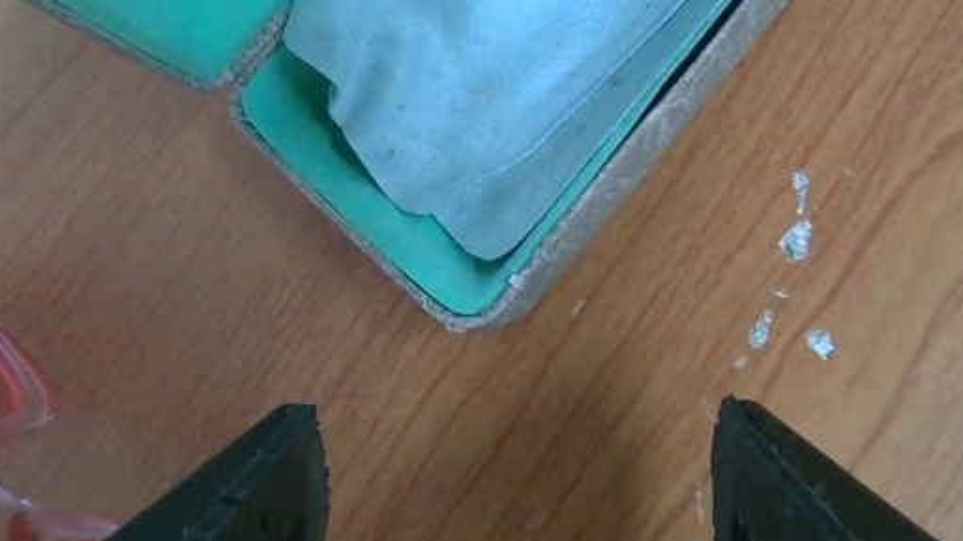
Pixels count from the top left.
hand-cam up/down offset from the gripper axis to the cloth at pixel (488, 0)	up by 5 centimetres
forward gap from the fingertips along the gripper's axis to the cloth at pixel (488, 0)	6 centimetres
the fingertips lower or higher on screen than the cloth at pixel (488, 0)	lower
